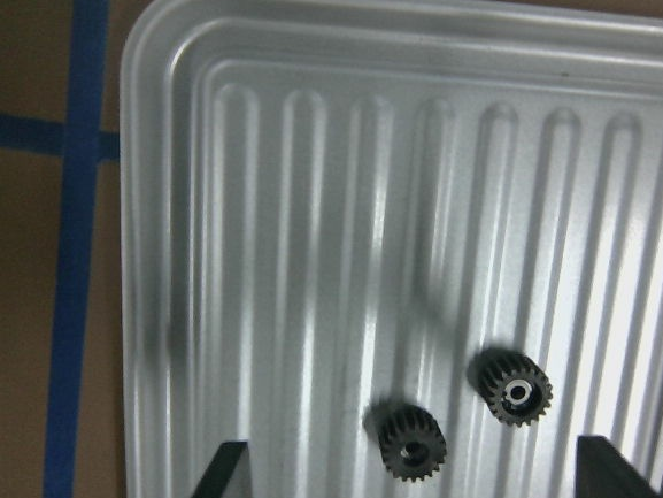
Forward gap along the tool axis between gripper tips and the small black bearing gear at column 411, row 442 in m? 0.017 metres.
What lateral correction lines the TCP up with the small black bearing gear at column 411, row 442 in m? It comes to 0.002 metres right.
